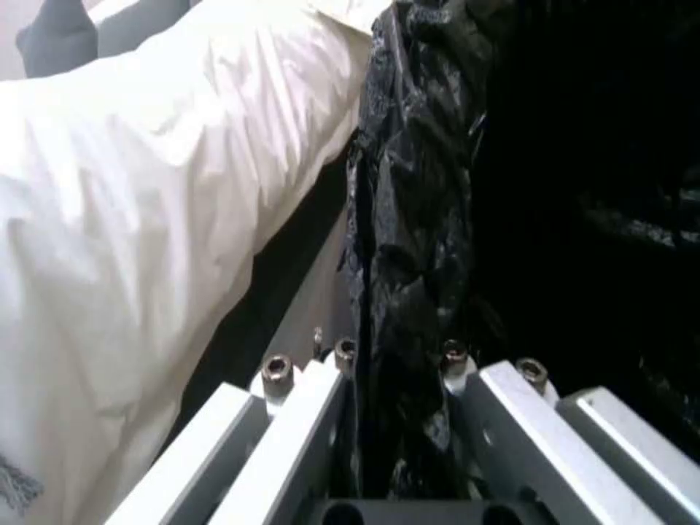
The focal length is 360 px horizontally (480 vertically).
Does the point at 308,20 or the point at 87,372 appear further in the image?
the point at 308,20

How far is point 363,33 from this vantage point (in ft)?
2.436

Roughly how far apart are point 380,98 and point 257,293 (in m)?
0.475

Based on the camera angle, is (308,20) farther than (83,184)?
Yes

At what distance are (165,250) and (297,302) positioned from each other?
31.0cm

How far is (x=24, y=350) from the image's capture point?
25.2 cm

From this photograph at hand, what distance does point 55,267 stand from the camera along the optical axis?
275 millimetres

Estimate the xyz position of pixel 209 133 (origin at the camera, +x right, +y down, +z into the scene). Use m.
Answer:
(-0.168, -0.117, 0.416)

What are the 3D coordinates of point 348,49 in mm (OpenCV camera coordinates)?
(-10, -349, 764)

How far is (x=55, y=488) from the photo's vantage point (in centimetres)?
26.1

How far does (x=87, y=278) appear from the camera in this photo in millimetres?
293

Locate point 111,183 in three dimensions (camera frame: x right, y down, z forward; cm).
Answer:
(-22.0, -5.7, 32.1)

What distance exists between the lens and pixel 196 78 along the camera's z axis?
0.434 meters

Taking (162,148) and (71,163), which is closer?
(71,163)

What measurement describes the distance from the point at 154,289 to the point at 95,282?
5.3 cm

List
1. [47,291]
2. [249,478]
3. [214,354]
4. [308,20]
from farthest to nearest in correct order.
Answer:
1. [308,20]
2. [214,354]
3. [47,291]
4. [249,478]

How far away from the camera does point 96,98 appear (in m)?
0.338

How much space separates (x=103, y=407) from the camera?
0.301m

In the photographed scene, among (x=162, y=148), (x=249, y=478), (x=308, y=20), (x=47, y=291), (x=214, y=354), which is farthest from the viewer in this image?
(x=308, y=20)

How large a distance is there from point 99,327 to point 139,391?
0.064m

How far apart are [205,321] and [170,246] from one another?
0.276 ft

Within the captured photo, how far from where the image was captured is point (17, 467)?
0.792 ft

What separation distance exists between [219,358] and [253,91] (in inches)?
11.27
